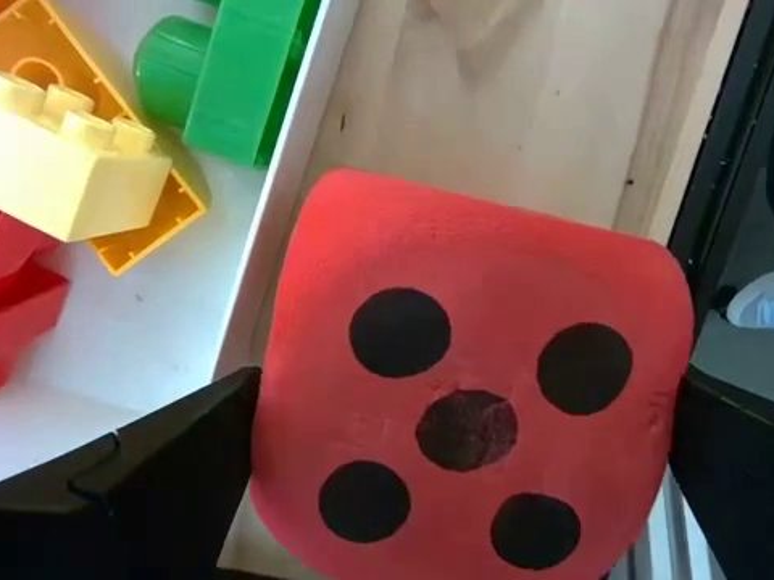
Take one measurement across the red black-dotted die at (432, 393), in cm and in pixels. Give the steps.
Physical span: about 6.9 cm
Edge pixels: (267, 358), (667, 443)
Span in the image = sqrt((667 - 267)^2 + (443 - 358)^2) = 409 px
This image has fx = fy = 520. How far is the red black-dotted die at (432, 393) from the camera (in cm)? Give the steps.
Depth = focal length * physical span / span in the image = 520 * 6.9 / 409 = 8.8 cm
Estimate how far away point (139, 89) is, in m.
0.120
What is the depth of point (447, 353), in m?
0.084
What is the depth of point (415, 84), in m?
0.145
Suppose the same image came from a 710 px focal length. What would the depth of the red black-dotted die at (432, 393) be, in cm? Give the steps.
Depth = focal length * physical span / span in the image = 710 * 6.9 / 409 = 12.0 cm
